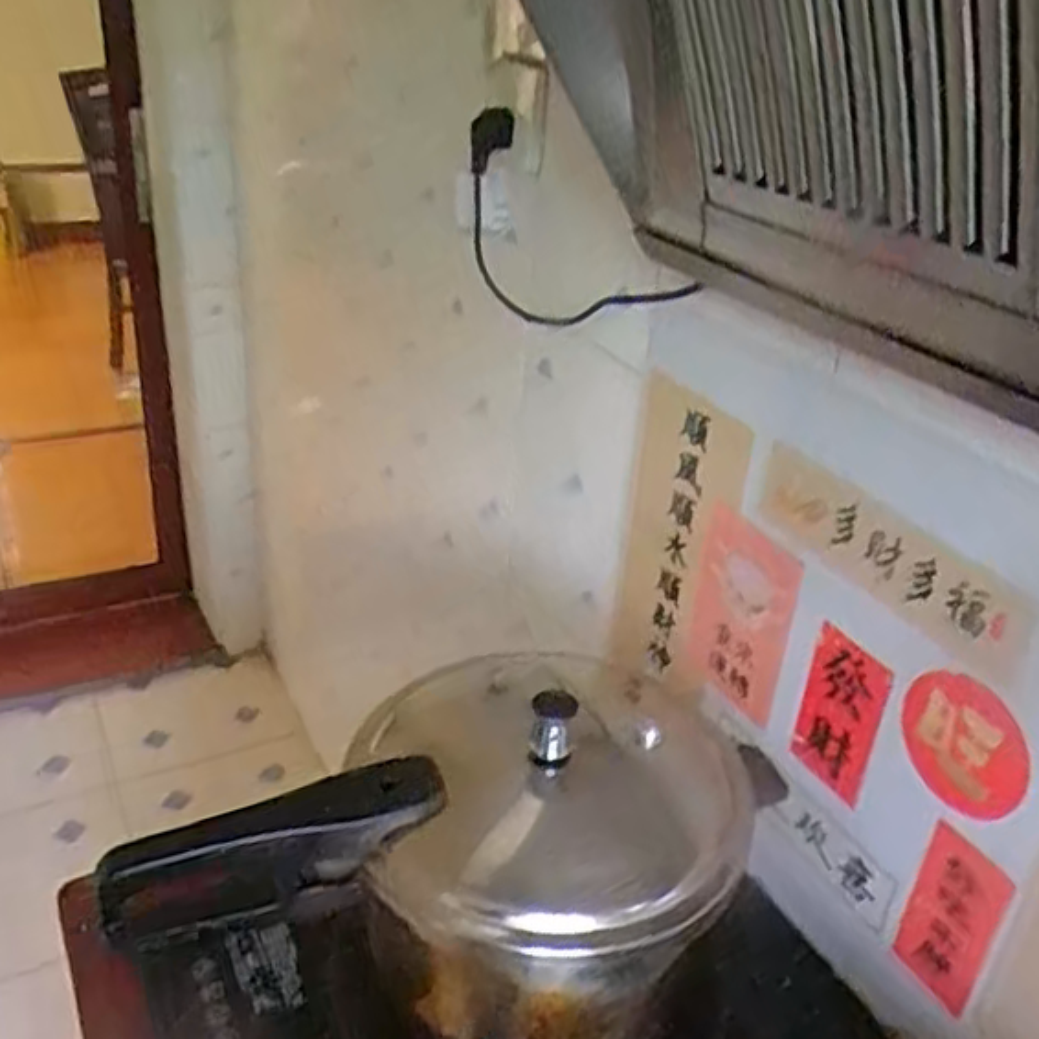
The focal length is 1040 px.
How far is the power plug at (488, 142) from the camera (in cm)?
95.7
